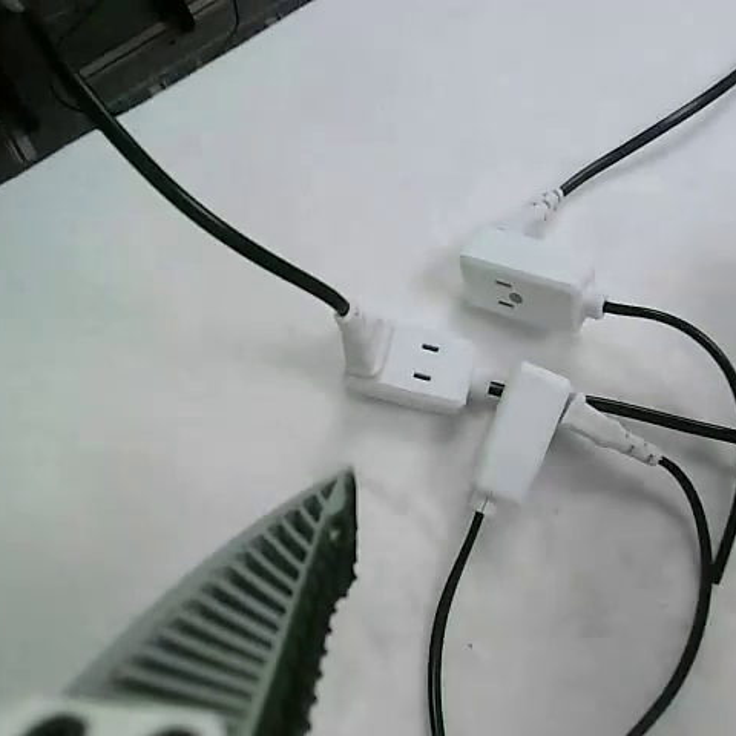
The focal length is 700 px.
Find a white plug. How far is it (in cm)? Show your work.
Position in the image: (414, 367)
Edge pixels: (391, 401), (412, 325)
Size in pixels = √((412 - 391)² + (401 - 325)²) = 79 px
Physical size ≈ 2.9 cm
Depth = focal length · physical size / size in pixels = 700 · 2.9 / 79 = 25.7 cm
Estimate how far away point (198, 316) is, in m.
0.273
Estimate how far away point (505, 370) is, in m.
0.266
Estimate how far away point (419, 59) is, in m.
0.285
